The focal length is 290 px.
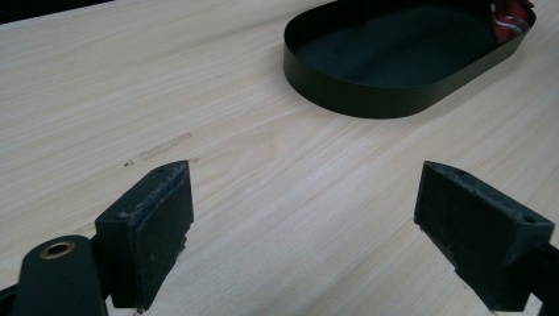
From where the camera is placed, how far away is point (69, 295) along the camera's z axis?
0.047 meters

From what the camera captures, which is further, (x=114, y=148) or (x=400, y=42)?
(x=400, y=42)

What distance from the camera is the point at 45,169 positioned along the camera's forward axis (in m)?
0.203

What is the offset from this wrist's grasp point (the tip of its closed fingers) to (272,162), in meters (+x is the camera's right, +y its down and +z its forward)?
(-0.015, -0.004, 0.095)

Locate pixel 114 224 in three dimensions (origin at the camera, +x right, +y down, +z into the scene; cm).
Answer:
(-3.6, 1.4, 6.1)

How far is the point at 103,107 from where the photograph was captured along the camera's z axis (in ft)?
0.808

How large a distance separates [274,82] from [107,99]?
15.1 cm

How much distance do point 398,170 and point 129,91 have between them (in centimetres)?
24.0

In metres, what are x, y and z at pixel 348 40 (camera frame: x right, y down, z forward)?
(0.077, -0.131, 0.317)

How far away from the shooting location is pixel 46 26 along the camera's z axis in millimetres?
340

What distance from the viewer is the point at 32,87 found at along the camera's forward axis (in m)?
0.263

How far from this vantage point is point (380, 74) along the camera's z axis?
276 millimetres

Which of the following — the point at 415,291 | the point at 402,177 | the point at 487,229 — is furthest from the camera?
the point at 402,177

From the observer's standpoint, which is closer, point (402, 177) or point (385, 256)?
point (385, 256)

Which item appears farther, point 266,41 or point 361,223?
point 266,41

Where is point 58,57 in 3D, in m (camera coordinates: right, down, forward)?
(-0.231, -0.106, 0.296)

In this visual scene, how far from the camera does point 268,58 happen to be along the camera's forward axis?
297 mm

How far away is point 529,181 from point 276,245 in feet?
0.601

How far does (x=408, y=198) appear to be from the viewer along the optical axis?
7.48 inches

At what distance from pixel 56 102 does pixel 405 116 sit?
0.994 feet

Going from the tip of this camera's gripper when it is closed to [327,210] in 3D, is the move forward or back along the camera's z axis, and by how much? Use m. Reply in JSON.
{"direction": "forward", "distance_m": 0.070}

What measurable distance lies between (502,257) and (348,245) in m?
0.107

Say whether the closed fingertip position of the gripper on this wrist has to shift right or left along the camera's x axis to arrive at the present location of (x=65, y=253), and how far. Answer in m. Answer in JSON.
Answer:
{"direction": "left", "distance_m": 0.054}

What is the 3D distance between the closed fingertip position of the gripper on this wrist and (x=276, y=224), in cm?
7.3

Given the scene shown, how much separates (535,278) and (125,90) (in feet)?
0.966

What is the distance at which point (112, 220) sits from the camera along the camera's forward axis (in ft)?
0.202

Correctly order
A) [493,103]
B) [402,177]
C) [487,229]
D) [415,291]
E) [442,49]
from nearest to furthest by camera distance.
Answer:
[487,229] → [415,291] → [402,177] → [493,103] → [442,49]
